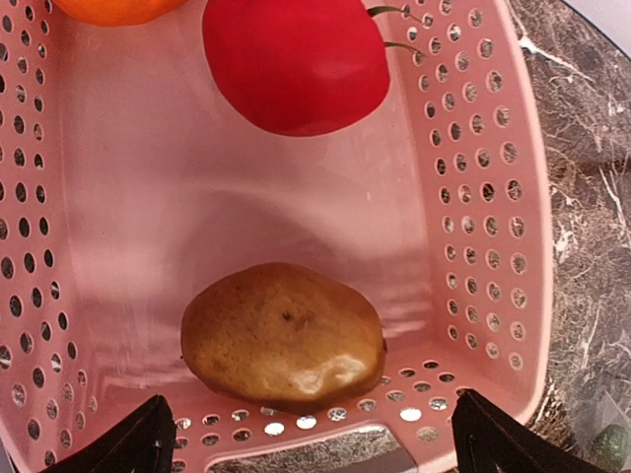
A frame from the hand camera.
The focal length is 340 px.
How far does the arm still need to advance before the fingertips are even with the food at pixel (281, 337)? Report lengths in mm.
About 31 millimeters.
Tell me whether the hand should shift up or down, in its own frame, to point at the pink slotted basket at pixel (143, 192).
Up.
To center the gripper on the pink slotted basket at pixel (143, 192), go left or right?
Left.
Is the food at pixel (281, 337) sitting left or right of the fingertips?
Left.
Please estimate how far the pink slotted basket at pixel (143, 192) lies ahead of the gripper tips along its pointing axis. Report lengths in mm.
About 84 millimeters.
